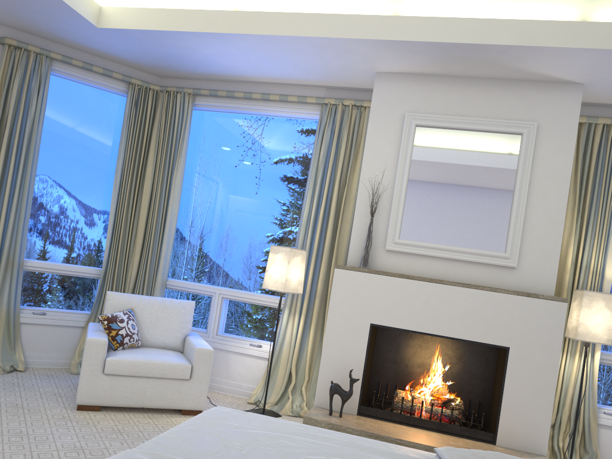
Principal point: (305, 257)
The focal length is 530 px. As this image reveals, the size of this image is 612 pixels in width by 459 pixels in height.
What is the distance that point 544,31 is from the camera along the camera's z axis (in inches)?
117

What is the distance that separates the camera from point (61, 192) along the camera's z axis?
4220 mm

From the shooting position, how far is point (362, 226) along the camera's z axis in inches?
143

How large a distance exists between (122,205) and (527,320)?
318 cm

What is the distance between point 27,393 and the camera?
11.2 ft

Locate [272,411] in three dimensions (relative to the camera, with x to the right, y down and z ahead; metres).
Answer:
(-0.24, 1.11, 3.83)

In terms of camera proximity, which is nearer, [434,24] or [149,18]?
[434,24]

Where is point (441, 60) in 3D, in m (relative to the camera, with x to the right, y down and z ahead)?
(0.85, -1.25, 3.34)

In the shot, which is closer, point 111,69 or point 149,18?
point 149,18

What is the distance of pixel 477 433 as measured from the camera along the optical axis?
331cm

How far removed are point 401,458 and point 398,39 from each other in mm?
2454

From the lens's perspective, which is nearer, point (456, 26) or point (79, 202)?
point (456, 26)

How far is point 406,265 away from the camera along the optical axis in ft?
11.7

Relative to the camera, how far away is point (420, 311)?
3.42 m

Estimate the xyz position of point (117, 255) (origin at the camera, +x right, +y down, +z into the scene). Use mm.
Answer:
(-1555, -20, 4364)

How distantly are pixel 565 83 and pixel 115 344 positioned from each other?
11.0ft

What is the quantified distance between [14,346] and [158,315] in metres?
1.17

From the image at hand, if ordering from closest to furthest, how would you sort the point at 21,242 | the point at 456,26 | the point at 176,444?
the point at 176,444, the point at 456,26, the point at 21,242

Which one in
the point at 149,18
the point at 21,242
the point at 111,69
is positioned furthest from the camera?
the point at 111,69

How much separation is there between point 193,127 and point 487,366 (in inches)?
119

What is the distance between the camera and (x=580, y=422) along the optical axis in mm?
3516

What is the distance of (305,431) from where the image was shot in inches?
70.9

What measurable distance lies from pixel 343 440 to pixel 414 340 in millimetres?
2201
